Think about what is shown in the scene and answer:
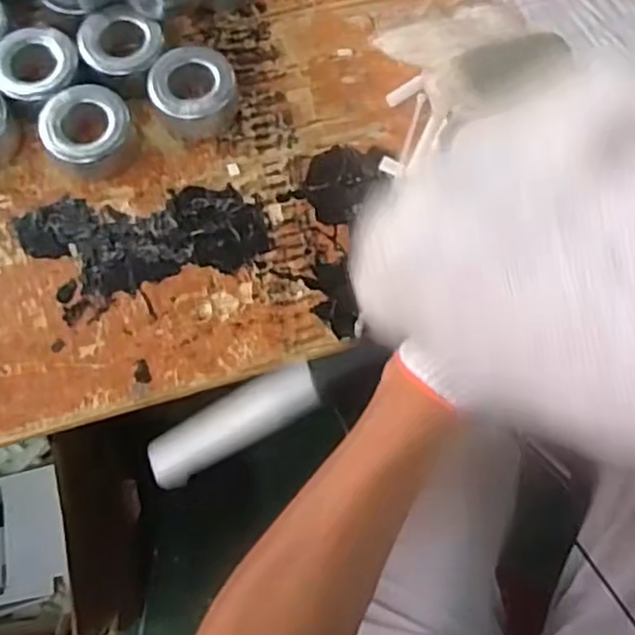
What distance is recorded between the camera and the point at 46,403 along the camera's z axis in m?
0.46

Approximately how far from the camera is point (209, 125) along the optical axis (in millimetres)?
500

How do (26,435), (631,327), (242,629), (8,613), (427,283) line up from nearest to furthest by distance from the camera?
(631,327), (427,283), (242,629), (26,435), (8,613)

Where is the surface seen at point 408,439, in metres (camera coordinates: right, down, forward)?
(0.048, 0.064, 0.362)

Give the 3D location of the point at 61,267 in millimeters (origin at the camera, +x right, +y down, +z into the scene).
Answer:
(-180, -35, 486)

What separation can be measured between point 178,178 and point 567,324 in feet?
1.32

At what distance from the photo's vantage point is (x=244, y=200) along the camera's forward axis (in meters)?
0.50

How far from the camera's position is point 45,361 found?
46.7 centimetres

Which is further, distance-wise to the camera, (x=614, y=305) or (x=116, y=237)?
(x=116, y=237)

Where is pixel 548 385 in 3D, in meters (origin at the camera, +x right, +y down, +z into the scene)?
(0.053, 0.016, 0.157)

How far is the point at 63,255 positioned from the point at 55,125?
91 mm

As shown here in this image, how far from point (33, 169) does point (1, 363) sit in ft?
0.48

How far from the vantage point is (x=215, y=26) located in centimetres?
55.4

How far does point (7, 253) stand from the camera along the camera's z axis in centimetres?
48.8

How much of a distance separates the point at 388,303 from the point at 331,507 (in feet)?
0.72

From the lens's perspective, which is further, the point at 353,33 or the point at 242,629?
the point at 353,33

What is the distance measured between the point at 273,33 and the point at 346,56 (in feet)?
0.20

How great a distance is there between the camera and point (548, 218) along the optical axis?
15.1 centimetres

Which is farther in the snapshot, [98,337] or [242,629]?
[98,337]

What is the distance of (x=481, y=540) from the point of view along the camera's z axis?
0.60 meters

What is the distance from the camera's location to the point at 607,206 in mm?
146

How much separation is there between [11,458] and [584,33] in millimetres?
888

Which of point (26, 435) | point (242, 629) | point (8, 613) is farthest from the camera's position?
point (8, 613)
